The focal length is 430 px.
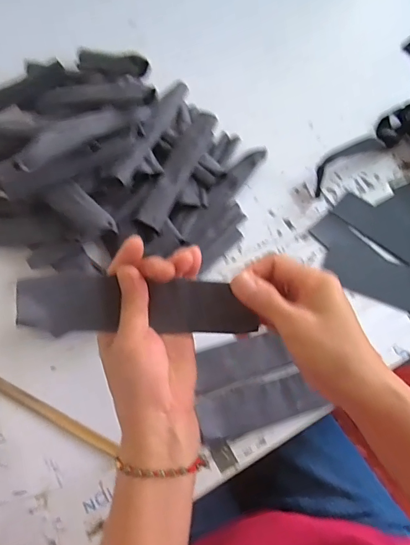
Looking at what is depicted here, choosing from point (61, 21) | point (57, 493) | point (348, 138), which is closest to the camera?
point (57, 493)

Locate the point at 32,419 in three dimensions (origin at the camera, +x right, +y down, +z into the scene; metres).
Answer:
(-0.193, 0.164, 0.478)

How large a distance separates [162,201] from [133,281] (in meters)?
0.25

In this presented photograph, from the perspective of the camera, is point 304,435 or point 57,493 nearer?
point 57,493

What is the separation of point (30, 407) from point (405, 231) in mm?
523

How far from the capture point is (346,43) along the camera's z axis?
2.452 ft

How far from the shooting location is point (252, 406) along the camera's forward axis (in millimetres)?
483

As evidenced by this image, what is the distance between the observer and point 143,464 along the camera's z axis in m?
0.30

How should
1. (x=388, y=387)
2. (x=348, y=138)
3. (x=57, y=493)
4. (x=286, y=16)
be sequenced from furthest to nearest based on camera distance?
(x=286, y=16) → (x=348, y=138) → (x=57, y=493) → (x=388, y=387)

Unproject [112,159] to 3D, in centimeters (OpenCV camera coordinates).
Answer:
(-11.4, -13.9, 52.8)

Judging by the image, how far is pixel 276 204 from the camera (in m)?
0.60

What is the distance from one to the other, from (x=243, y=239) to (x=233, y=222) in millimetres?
31

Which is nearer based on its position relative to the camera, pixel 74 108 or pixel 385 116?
pixel 74 108

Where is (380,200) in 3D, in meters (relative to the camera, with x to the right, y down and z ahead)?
(0.246, -0.102, 0.602)

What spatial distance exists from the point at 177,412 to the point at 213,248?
0.26m

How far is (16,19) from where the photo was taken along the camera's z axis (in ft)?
2.83

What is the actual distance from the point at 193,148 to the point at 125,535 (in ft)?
1.45

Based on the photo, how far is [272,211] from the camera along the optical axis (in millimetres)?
593

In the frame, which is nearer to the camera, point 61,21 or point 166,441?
point 166,441

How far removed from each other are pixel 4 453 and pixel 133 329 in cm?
26.8

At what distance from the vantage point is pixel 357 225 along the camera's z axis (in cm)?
58.7

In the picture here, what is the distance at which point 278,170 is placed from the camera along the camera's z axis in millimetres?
631

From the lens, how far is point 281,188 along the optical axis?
61.3 centimetres
